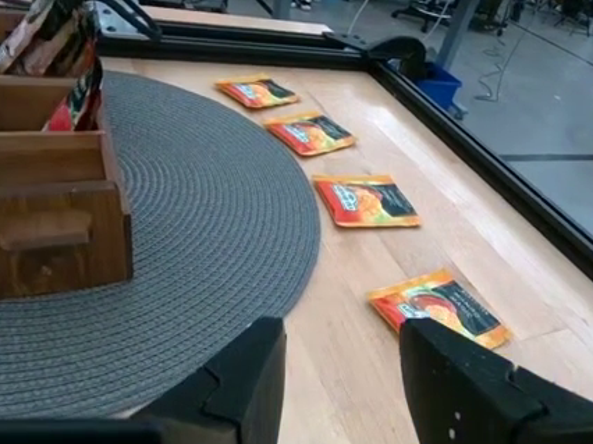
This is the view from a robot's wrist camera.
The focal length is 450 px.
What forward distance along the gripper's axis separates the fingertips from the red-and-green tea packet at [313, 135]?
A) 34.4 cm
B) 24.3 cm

A

